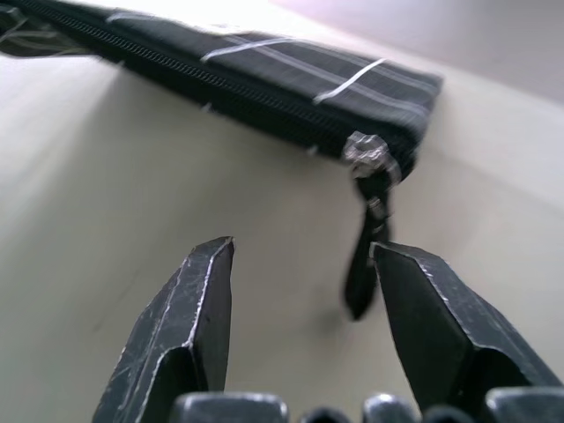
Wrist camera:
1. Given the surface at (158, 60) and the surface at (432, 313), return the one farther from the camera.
the surface at (158, 60)
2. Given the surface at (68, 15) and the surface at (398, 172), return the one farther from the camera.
the surface at (68, 15)
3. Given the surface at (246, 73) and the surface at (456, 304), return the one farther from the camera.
the surface at (246, 73)
